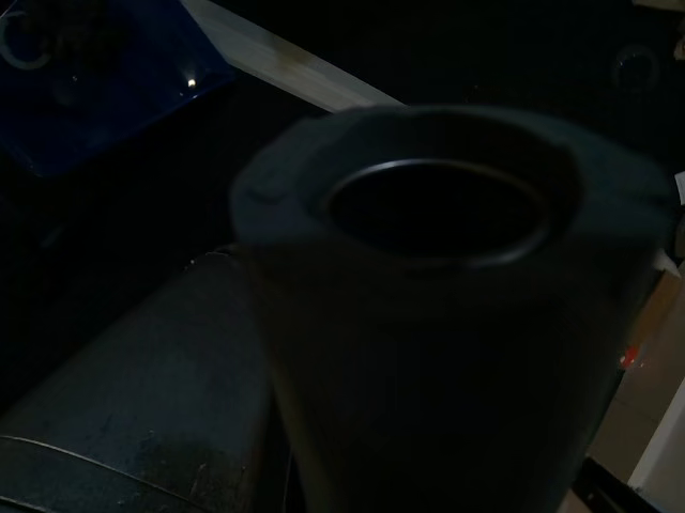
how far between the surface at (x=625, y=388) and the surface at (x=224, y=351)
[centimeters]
62.2
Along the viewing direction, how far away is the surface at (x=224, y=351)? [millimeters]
167
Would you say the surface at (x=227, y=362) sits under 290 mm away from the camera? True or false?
True
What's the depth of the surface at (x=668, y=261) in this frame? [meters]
0.561
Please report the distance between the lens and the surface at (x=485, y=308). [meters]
0.086
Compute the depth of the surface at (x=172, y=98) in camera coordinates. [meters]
0.444
